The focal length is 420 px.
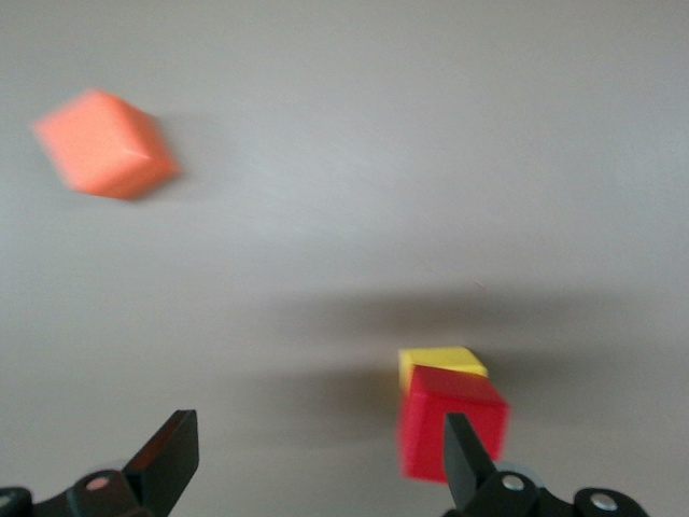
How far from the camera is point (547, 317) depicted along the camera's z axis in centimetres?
30.8

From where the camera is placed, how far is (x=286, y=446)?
32.2 cm

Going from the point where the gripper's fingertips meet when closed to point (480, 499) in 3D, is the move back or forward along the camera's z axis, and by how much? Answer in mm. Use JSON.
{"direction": "back", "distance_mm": 66}

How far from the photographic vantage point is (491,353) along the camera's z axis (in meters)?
0.31

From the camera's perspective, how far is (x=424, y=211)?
0.31 metres

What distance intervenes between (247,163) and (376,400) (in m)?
0.20

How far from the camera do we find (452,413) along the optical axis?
0.14 metres

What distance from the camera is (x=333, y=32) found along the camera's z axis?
300 mm

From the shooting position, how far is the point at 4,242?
318 millimetres

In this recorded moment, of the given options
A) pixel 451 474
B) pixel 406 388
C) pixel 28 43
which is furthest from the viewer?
pixel 28 43

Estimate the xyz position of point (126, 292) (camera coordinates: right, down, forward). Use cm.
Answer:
(-16.9, 2.2, 31.7)

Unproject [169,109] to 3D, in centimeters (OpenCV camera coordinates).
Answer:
(-13.2, -11.4, 30.7)

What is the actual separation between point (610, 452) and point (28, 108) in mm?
510

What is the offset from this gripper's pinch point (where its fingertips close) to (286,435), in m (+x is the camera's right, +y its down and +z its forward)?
(-0.037, 0.071, 0.157)

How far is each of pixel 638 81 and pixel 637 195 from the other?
0.08 m

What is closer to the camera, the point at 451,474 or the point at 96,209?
the point at 451,474

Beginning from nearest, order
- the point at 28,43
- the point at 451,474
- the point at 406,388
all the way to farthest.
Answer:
the point at 451,474, the point at 406,388, the point at 28,43

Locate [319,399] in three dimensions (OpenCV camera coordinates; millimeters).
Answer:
(-22, 104, 318)

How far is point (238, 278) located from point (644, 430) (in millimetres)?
326

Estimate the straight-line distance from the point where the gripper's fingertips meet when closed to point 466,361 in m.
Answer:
0.15

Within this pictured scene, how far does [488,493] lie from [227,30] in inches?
12.83

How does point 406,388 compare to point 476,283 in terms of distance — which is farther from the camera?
point 476,283

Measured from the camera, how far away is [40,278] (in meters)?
0.32

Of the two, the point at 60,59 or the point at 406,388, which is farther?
the point at 60,59

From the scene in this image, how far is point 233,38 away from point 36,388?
0.31m

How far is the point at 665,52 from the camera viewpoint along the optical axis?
0.29 meters

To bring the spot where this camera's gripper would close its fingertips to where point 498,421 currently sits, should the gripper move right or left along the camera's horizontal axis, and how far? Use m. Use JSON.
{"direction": "right", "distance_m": 0.091}
